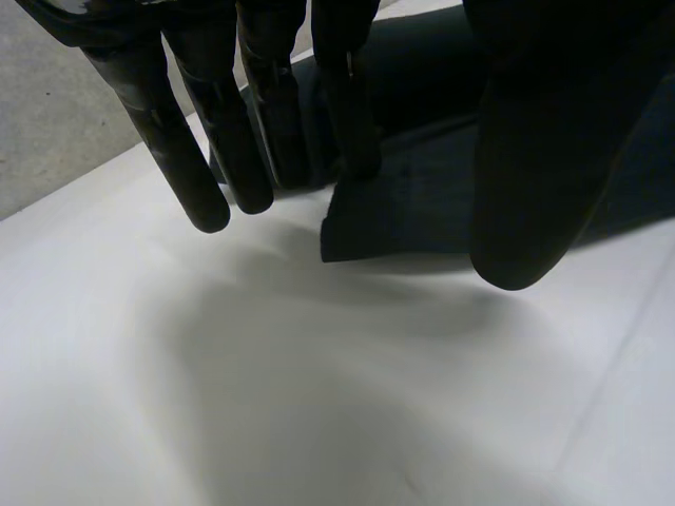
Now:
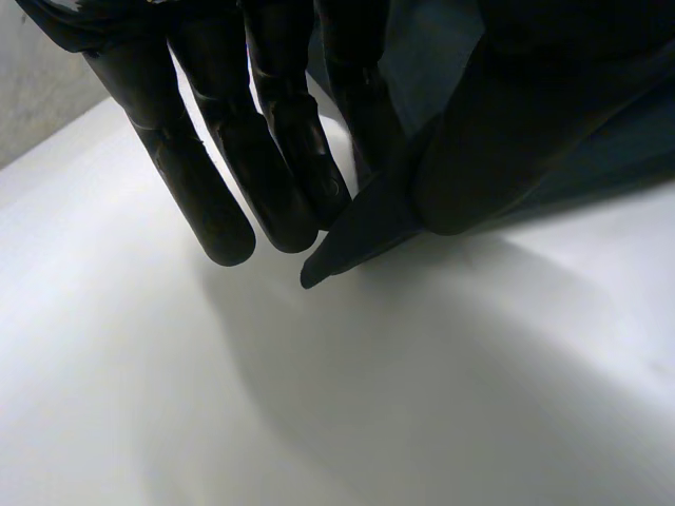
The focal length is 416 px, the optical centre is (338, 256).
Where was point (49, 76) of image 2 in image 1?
out of view
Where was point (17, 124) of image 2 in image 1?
out of view
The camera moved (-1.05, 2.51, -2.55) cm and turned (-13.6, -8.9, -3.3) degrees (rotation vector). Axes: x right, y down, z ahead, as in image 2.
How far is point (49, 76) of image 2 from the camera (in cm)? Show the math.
Match in image 1: out of view, so can't triangulate
Depth ≈ 45.5 cm
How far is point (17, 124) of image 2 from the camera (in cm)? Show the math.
Match in image 1: out of view, so can't triangulate
Depth ≈ 45.9 cm
